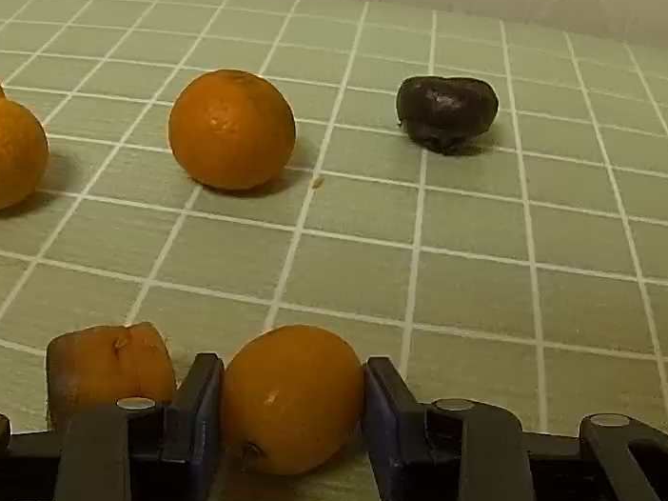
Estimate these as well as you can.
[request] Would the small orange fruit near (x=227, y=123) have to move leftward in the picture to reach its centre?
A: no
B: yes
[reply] A
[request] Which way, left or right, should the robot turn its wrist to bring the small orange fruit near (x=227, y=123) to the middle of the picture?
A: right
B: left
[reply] B
